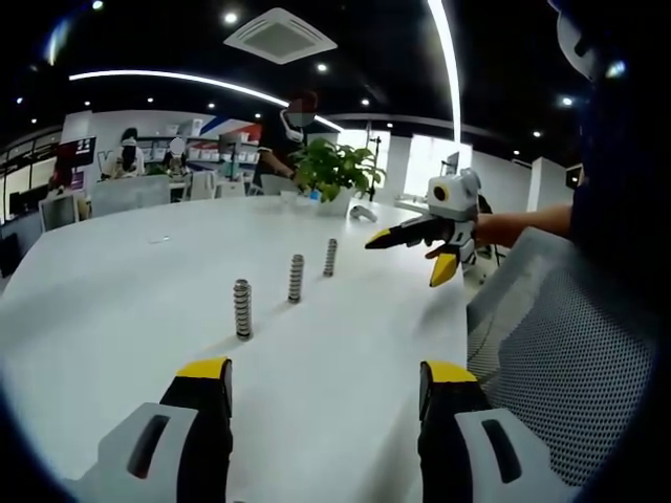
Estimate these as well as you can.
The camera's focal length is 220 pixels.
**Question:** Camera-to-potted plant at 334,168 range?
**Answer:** About 2.6 ft

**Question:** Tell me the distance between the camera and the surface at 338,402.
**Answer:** About 0.5 ft

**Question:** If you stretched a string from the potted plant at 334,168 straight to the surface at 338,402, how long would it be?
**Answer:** About 2.7 ft

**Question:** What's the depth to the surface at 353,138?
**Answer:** About 17.0 ft

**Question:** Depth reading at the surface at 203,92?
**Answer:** About 10.9 ft

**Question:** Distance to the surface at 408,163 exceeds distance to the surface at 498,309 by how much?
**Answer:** About 14.7 ft

